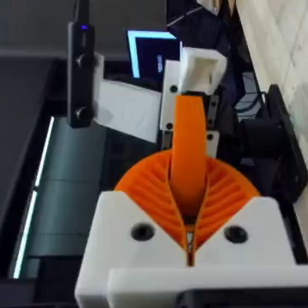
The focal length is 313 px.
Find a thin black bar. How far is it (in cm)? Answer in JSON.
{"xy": [80, 69], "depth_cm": 36.3}
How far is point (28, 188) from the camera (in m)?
2.657
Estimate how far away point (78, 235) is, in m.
2.888
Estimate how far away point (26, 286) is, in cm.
191.7
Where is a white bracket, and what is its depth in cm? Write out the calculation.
Position in the image: (197, 69)
Opposite edges: (180, 69), (224, 73)
Span in the image = sqrt((224 - 180)^2 + (73 - 69)^2) = 44 px
Actual span ≈ 4.0 cm
Depth = focal length * actual span / span in the image = 313 * 4.0 / 44 = 28.5 cm
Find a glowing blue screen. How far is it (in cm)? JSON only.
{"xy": [155, 51], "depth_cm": 197.4}
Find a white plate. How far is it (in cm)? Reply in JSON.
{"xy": [127, 109], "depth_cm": 36.8}
